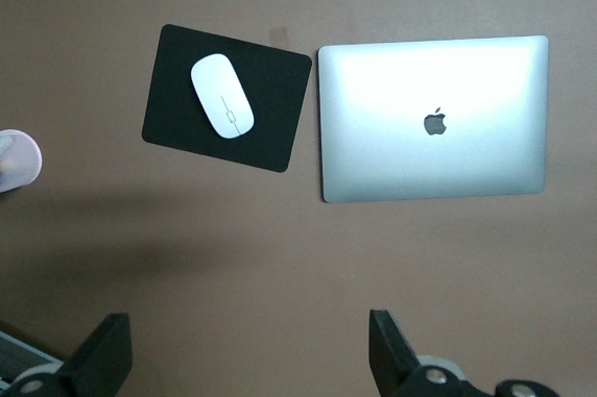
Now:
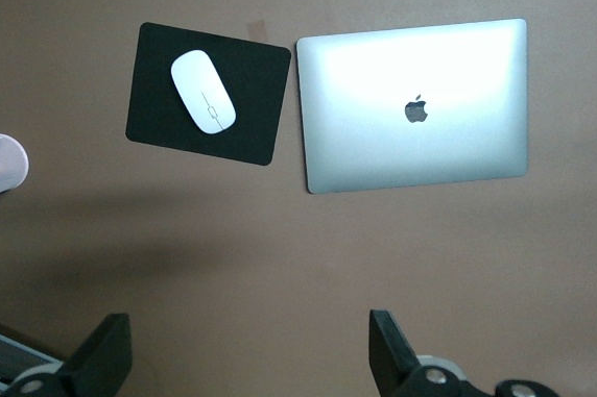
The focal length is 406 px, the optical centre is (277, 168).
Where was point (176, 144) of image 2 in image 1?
[192, 147]
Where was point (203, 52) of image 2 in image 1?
[223, 56]
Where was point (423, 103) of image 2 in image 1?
[442, 116]
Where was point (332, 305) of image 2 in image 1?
[342, 316]
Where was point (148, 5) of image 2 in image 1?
[171, 7]
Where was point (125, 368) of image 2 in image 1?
on the gripper
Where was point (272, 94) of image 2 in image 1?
[291, 101]
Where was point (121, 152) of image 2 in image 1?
[136, 153]
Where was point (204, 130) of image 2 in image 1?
[221, 135]
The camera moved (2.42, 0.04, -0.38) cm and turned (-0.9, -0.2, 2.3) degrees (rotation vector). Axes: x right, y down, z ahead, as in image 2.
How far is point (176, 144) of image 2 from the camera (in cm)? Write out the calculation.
Match in image 1: (192, 147)
Lens distortion: small
With the camera's turn undone = (192, 147) rotated by (0.9, 0.2, -2.3) degrees = (193, 144)
Shift in x = 193 - 176 = 17 px
Pixels from centre = 193 - 277 = -84 px
Depth = (focal length * move right - pixels from centre * move ahead) / shift = (406 * 2.42 - (-84) * (-0.38)) / 17 = (982.52 - 31.92) / 17 = 950.6 / 17 = 55.9 cm
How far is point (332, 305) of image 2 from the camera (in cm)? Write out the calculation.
Match in image 1: (342, 316)
Lens distortion: small
With the camera's turn undone = (342, 316) rotated by (0.9, 0.2, -2.3) degrees = (349, 306)
Shift in x = 349 - 332 = 17 px
Pixels from centre = 349 - 277 = 72 px
Depth = (focal length * move right - pixels from centre * move ahead) / shift = (406 * 2.42 - 72 * (-0.38)) / 17 = (982.52 - (-27.36)) / 17 = 1009.88 / 17 = 59.4 cm
